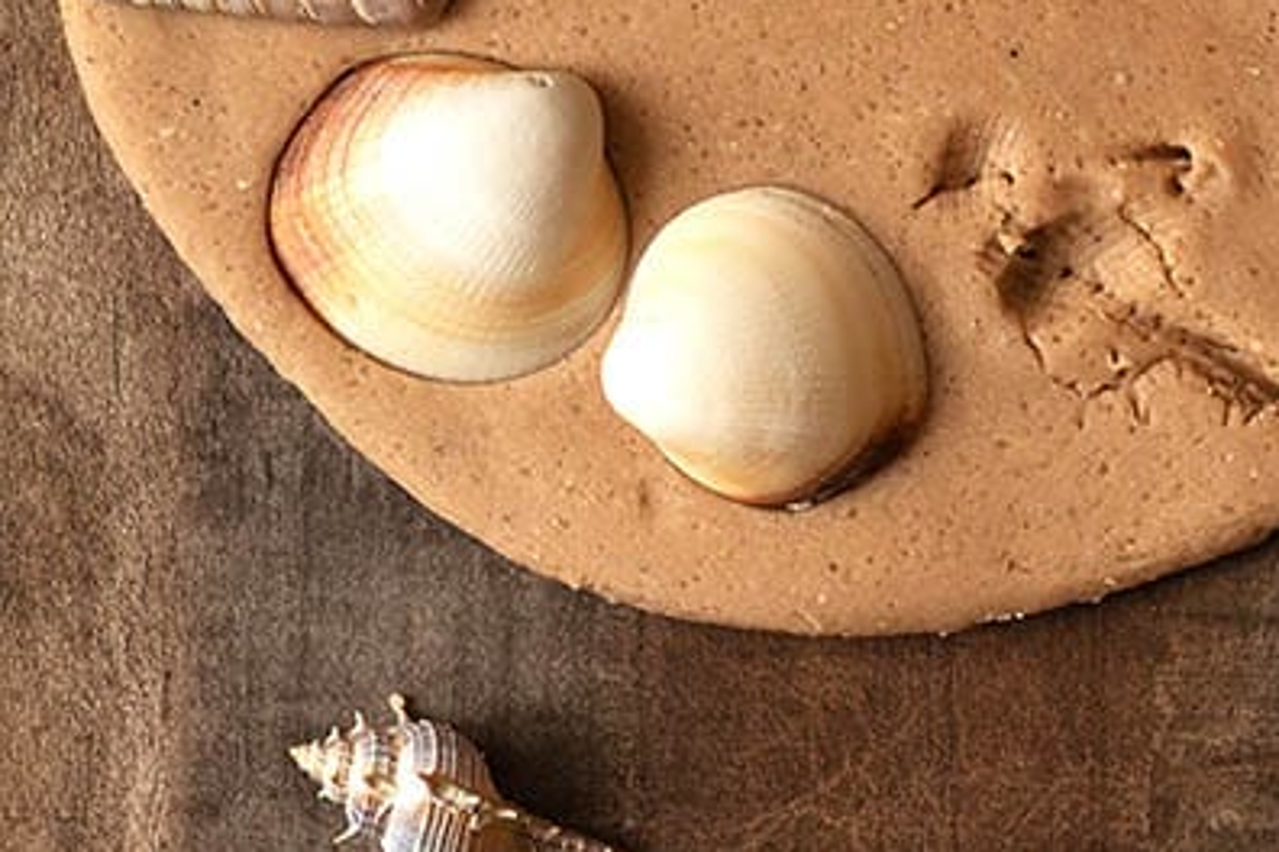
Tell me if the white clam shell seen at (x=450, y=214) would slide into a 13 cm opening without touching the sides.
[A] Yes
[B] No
[A]
